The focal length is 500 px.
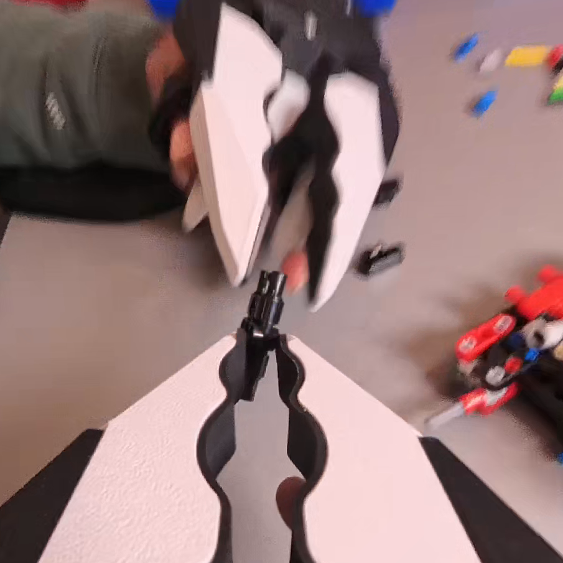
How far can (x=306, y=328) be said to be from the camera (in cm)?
24.7

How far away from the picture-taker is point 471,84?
0.356 metres

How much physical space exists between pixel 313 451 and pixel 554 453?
0.132 metres

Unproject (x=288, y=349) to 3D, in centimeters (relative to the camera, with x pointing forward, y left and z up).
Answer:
(12.4, -0.2, -1.8)

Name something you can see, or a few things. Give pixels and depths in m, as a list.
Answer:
- sleeve (55, 107): 0.347 m

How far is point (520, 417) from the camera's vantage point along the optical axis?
191mm

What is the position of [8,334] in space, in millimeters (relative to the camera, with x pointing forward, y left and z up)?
(294, 163, -33)

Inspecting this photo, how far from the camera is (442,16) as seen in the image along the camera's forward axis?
42.7 centimetres

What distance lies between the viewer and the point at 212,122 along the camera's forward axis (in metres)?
0.170

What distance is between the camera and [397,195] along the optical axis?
0.299m

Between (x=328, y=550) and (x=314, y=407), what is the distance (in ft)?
0.116

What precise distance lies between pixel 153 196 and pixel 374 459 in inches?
11.06

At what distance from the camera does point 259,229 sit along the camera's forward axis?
156 millimetres

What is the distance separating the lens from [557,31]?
1.229 ft
